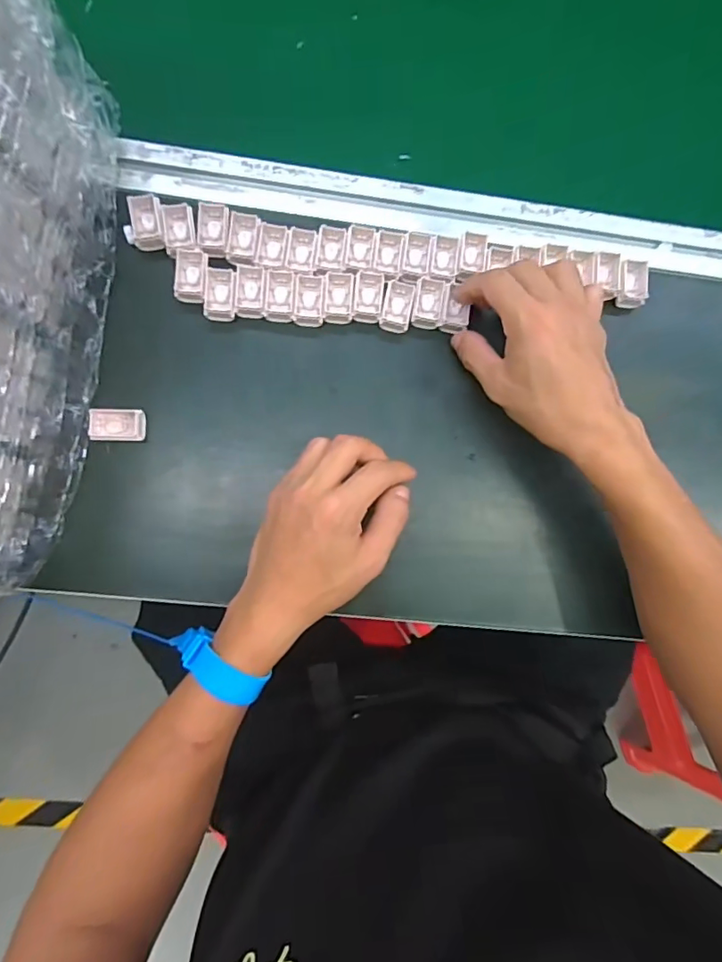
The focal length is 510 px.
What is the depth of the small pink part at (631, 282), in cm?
40.3
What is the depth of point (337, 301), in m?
0.38
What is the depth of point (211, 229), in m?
0.37
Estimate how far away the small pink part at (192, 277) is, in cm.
37.1
